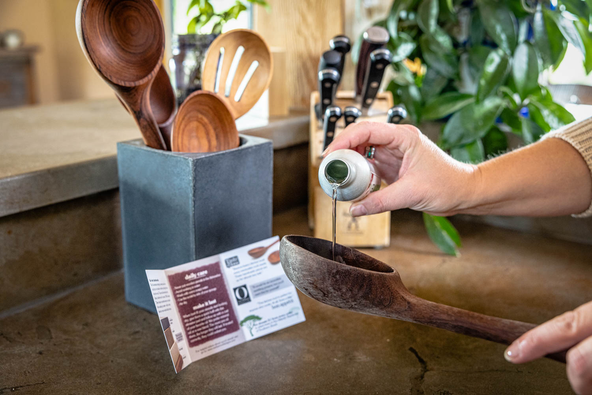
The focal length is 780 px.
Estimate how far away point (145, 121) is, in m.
0.86
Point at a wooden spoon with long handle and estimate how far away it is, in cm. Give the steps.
Pixel: (381, 292)
Opposite edges: (279, 254), (563, 358)
Size in pixels = √((563 - 279)² + (358 - 254)²) = 302 px
True size ≈ 27.9 cm
Depth = focal length × true size / size in pixels = 780 × 27.9 / 302 = 72.1 cm
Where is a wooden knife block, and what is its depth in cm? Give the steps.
Pixel: (324, 203)
Opposite edges: (339, 92), (346, 245)
Size in pixels = √((346 - 339)² + (245 - 92)²) = 153 px
True size ≈ 21.8 cm
Depth = focal length × true size / size in pixels = 780 × 21.8 / 153 = 111.1 cm
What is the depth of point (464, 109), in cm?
107.5
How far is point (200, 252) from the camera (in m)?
0.85
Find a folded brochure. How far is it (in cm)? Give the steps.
Pixel: (223, 300)
Opposite edges: (160, 321), (288, 280)
Size in pixels = √((288 - 160)² + (321 - 280)²) = 134 px
True size ≈ 14.6 cm
Depth = focal length × true size / size in pixels = 780 × 14.6 / 134 = 85.0 cm
